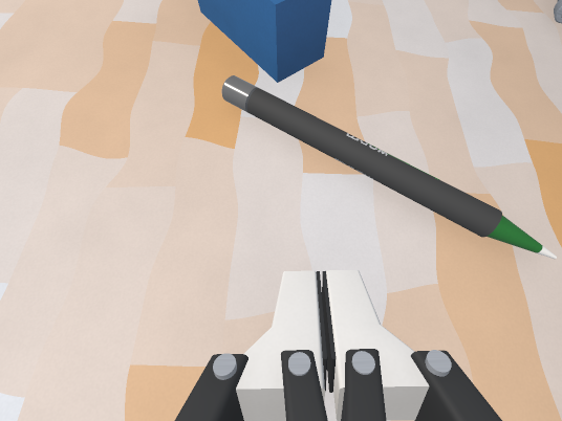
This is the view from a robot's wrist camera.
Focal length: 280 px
Let me know the depth of the marker at 380,165. Reply in plain English.
The camera is separated from the marker at 380,165 by 10.3 cm.
Could you tell me how far apart the block at 266,5 and the marker at 380,165 really are? Reply in plain English.
The block at 266,5 and the marker at 380,165 are 7.5 cm apart.
distance from camera to the block at 266,5? Reply in plain English.
Along the camera's viewing axis, the block at 266,5 is 10.6 cm out.
Is the camera closer to point 202,203 than to point 20,9? Yes or no?
yes
What's the range from the camera to point 72,115? Reply in plain English.
From where the picture was taken, point 72,115 is about 12.7 cm away.
Report the depth value at point 152,261. Reply in plain English.
From where the picture was taken, point 152,261 is about 10.1 cm away.
Distance of point 370,174 from the lens? Reply in plain English.
From the look of it, point 370,174 is 10.7 cm from the camera.
